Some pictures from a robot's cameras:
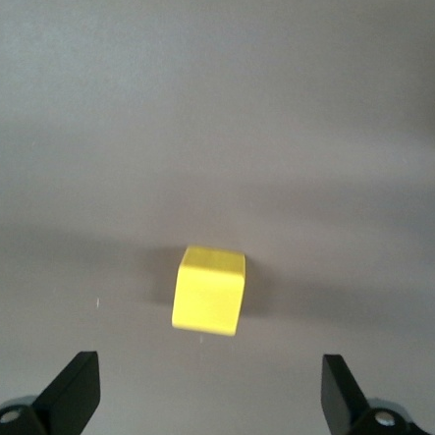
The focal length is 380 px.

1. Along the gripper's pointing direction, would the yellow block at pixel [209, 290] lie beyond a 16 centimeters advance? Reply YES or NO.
NO
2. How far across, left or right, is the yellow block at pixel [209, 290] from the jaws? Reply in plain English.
I need to move sideways to line up with the yellow block at pixel [209, 290], and the move is 1.0 centimeters to the left.
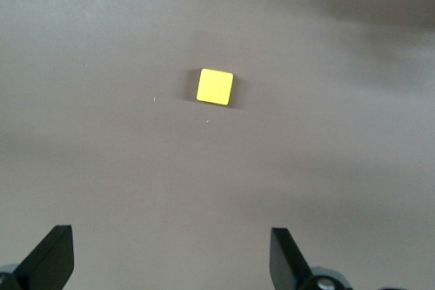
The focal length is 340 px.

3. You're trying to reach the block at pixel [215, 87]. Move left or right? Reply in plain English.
In the photo, the block at pixel [215, 87] is found to the right of the gripper.
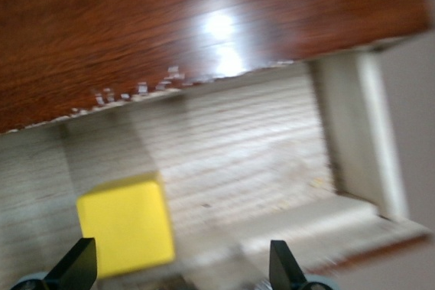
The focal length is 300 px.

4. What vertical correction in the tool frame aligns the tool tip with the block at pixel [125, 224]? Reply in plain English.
The up/down offset of the block at pixel [125, 224] from the tool axis, in the gripper's own frame, is 1.3 centimeters up.
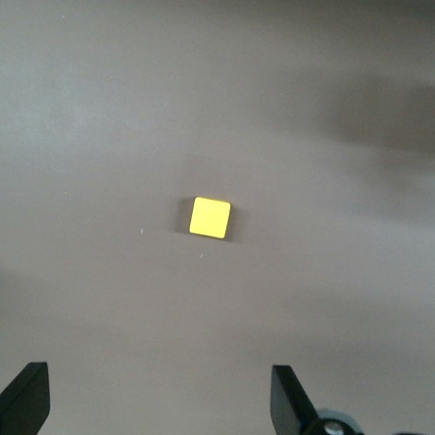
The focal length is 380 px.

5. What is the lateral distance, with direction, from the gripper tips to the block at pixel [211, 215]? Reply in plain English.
Laterally, the block at pixel [211, 215] lies away from the gripper tips by 4.5 centimeters to the right.
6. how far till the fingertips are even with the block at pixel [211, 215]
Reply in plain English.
The forward offset of the block at pixel [211, 215] from the gripper's fingertips along the gripper's axis is 36.8 centimeters.
